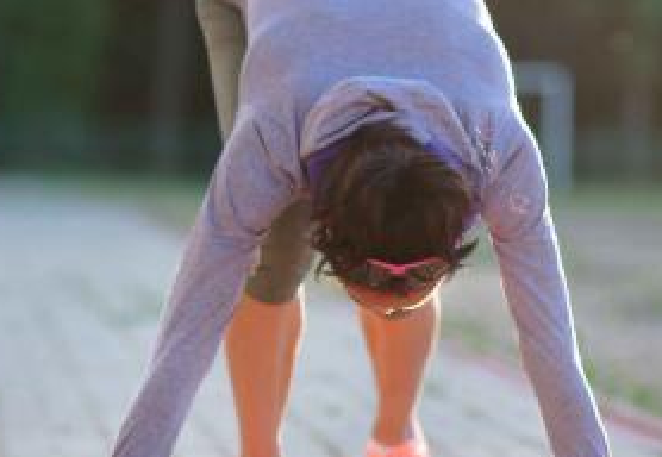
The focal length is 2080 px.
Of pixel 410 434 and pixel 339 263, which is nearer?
pixel 339 263

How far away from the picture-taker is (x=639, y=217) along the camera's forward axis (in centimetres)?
2847

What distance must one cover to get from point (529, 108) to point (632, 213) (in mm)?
15280

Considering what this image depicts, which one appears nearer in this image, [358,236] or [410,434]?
[358,236]

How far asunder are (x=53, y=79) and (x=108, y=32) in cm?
273

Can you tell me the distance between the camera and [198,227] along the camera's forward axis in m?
4.07

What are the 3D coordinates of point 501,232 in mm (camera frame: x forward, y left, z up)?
(4032, -327, -7)

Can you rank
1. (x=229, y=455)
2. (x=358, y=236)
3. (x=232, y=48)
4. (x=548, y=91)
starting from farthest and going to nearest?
1. (x=548, y=91)
2. (x=229, y=455)
3. (x=232, y=48)
4. (x=358, y=236)

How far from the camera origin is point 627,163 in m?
47.3

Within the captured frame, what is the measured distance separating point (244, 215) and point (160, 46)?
45.0 m

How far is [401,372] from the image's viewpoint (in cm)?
503

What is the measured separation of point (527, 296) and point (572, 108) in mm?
44642

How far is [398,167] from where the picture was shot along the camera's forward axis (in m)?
3.73

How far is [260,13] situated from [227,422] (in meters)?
3.32

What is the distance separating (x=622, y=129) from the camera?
47.6 m

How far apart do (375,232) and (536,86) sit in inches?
1617

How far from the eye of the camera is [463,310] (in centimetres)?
1263

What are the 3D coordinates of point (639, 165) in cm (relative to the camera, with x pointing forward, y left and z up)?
(4739, -695, 142)

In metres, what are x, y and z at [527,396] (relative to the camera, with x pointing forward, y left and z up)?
(8.36, -0.78, -0.67)

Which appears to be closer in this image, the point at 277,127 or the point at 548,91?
the point at 277,127

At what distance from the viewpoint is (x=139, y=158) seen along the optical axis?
4803cm

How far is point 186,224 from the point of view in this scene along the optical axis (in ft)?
76.6

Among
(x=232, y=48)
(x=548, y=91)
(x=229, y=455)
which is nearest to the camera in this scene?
(x=232, y=48)
